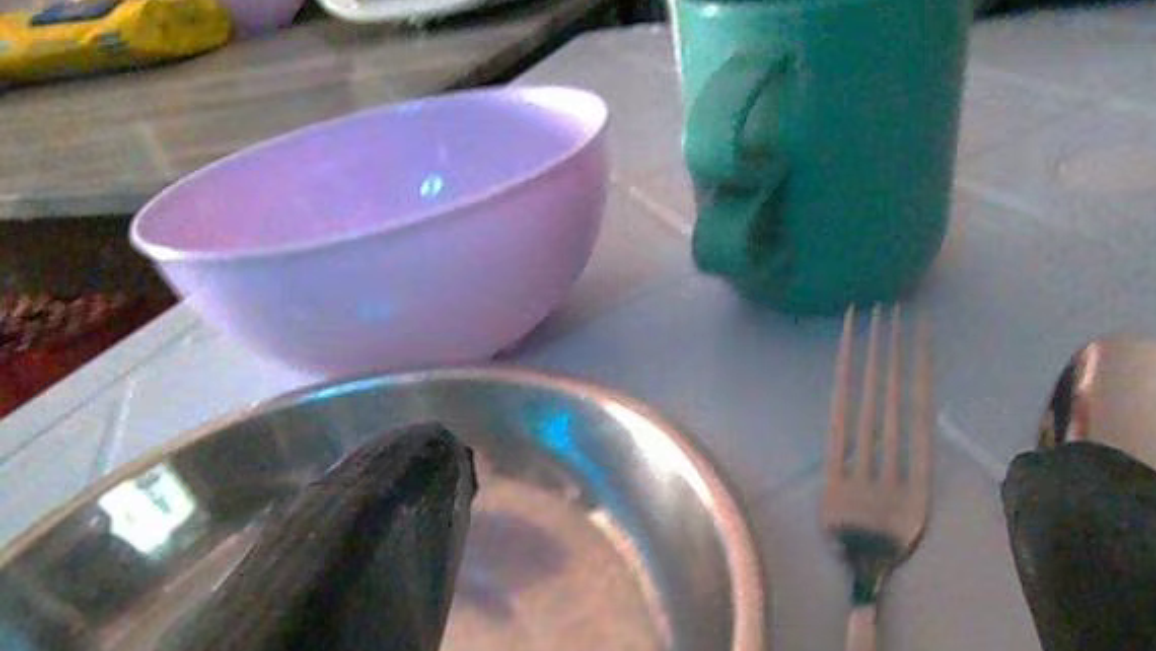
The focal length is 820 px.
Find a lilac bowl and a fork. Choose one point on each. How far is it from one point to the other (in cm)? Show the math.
Lilac bowl: at (408, 236), depth ≈ 18.9 cm
Fork: at (877, 475), depth ≈ 18.1 cm
Gap across the image ≈ 11.9 cm
Depth gap = 18.9 − 18.1 = 0.8 cm
Distance = √(gap across the image² + depth gap²) = √(11.9² + 0.8²) = 11.9 cm
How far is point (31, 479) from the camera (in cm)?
24.4
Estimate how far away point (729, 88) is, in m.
0.198
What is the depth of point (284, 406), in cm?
19.4
